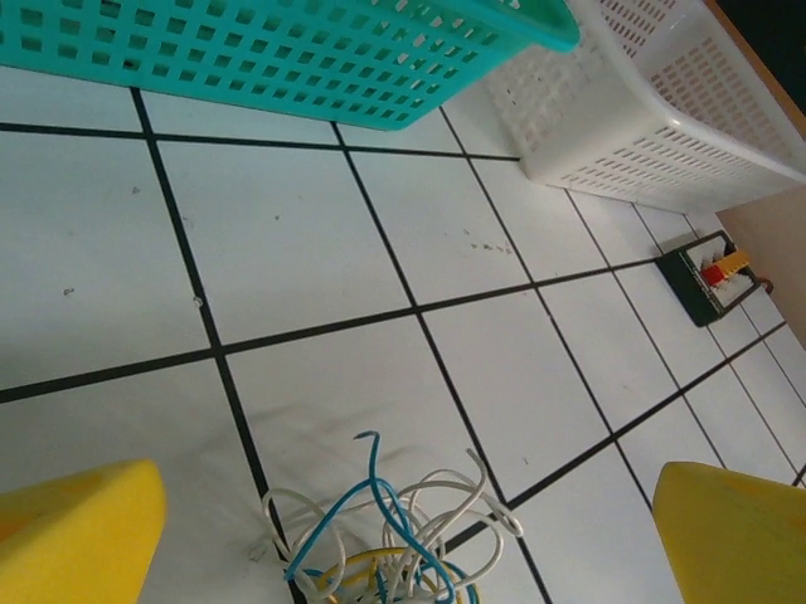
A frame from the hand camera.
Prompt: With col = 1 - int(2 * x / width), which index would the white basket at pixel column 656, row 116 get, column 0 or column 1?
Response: Column 0

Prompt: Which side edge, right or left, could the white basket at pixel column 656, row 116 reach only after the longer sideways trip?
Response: Left

